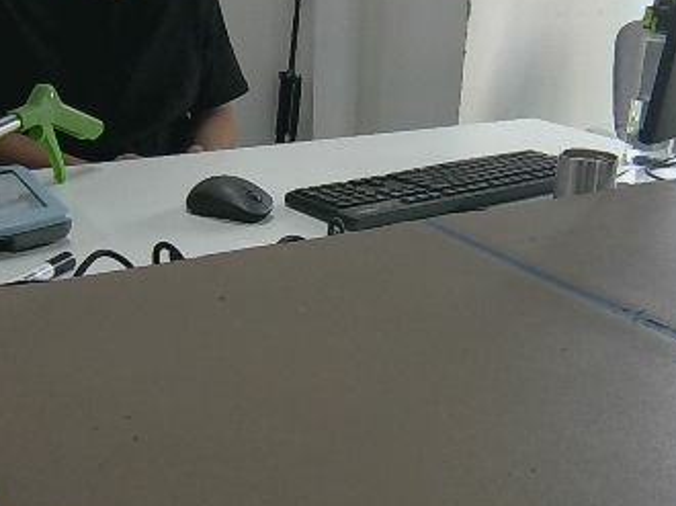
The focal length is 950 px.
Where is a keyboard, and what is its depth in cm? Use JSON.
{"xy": [437, 189], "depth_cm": 116.7}
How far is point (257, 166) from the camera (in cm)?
131.2
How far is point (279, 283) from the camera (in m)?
0.628
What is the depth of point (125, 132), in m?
1.673
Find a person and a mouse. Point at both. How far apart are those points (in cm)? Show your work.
Person: at (109, 27), depth ≈ 163.7 cm
Mouse: at (230, 197), depth ≈ 108.5 cm
Difference in the image plane ≈ 47.8 cm
Depth difference = 163.7 − 108.5 = 55.2 cm
Total distance = √(difference in the image plane² + depth difference²) = √(47.8² + 55.2²) = 73.0 cm
